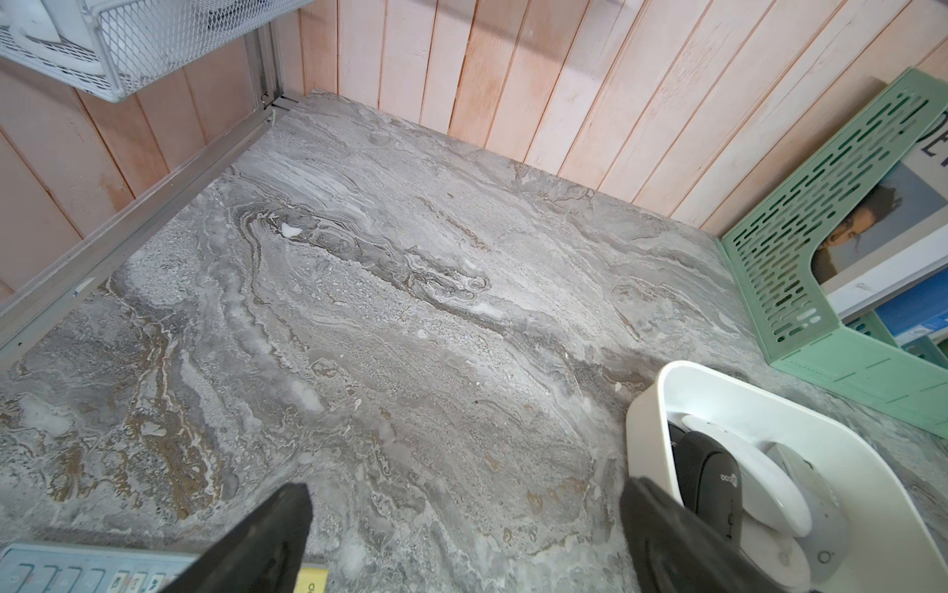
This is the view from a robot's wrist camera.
(1) Sideways, where's the white storage box at (857, 466) compared to the fingertips?
Solution: right by 37.3 cm
(2) left or right of the gripper, the smooth white mouse at (775, 503)?
Solution: right
(3) how far do I still have to push forward to be even with the smooth white mouse at (775, 503)
Solution: 10.4 cm
